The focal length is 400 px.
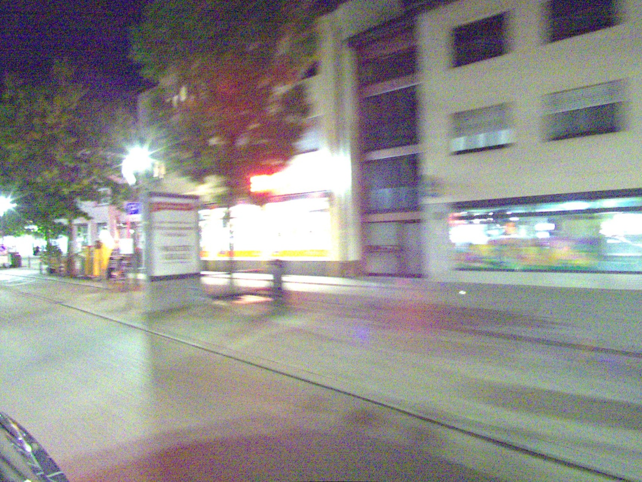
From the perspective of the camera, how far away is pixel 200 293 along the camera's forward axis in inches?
315

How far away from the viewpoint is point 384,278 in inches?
608

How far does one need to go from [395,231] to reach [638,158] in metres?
7.68

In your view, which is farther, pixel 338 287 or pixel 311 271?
pixel 311 271

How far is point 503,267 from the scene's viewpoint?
1211cm

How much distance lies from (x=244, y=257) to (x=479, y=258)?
1089cm

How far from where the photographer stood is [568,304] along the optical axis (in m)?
8.69

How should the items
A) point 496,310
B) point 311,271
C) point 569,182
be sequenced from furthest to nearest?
point 311,271 > point 569,182 > point 496,310

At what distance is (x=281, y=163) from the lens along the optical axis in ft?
35.7

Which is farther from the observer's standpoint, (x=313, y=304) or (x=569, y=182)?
(x=569, y=182)

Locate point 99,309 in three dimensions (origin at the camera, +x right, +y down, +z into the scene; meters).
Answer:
(-5.21, 1.58, 9.72)

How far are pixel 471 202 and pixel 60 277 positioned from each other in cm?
1956

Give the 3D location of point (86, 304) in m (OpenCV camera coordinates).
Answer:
(-6.11, 1.61, 10.76)

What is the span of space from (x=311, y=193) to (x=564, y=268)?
9.36 m

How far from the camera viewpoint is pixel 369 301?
9.95 meters

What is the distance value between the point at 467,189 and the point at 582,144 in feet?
10.8

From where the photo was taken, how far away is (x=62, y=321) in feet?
28.0

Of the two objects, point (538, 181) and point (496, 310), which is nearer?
point (496, 310)

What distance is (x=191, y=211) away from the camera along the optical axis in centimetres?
963

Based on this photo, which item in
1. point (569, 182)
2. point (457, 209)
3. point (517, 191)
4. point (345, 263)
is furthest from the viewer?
point (345, 263)

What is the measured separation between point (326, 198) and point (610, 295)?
31.9 ft

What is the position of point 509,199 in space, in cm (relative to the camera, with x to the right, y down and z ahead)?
(581, -126, 1205)

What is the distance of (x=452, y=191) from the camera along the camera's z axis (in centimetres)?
1295
